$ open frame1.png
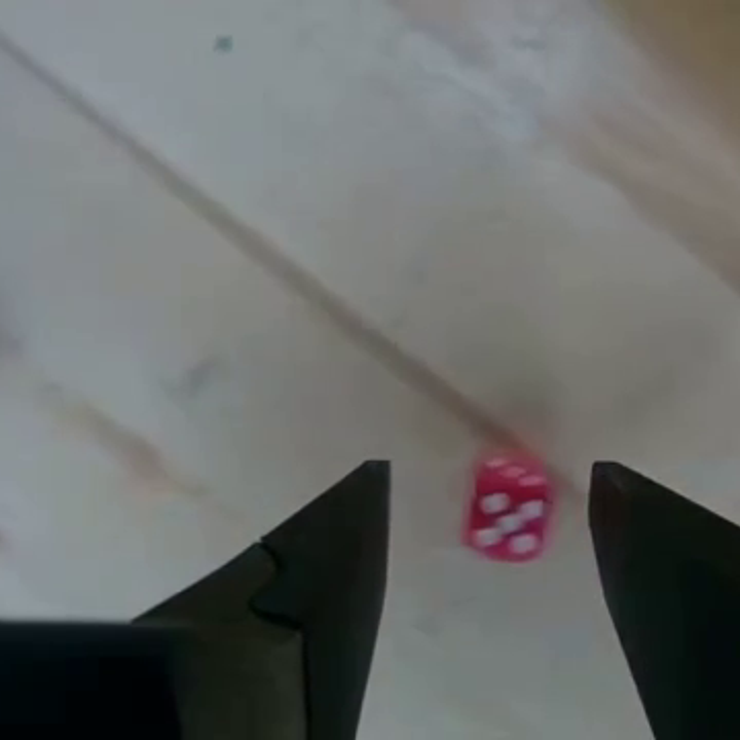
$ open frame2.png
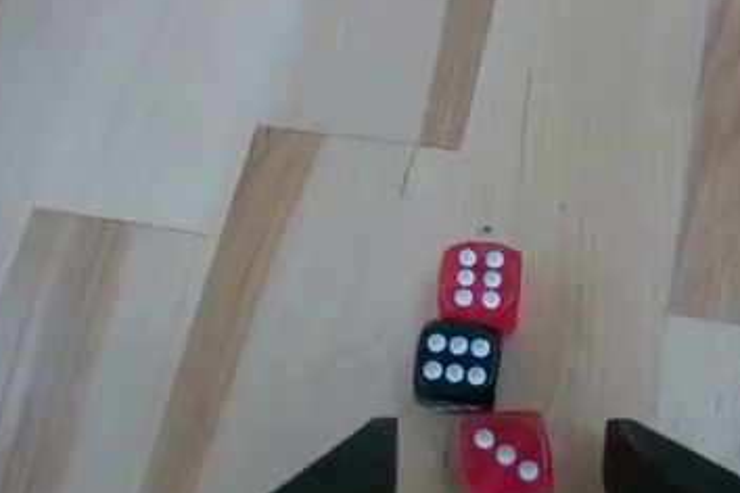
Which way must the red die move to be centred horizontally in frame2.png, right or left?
Left
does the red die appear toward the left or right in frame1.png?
Right
